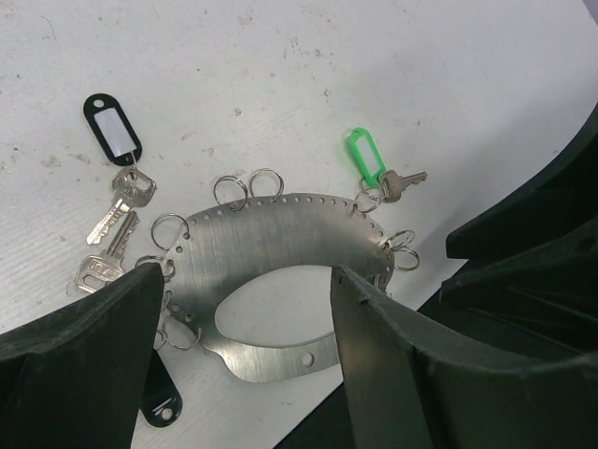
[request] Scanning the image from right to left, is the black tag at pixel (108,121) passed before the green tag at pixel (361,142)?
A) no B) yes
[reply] A
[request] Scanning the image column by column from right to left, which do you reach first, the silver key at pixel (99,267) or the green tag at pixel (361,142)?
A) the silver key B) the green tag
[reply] B
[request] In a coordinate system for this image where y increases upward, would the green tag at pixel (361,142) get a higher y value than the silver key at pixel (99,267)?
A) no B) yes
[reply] B
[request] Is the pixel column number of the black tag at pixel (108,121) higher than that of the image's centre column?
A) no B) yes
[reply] A
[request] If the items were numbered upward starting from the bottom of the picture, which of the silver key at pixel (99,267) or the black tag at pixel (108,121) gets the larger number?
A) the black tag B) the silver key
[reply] A
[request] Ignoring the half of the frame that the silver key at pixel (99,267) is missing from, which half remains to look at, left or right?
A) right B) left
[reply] B
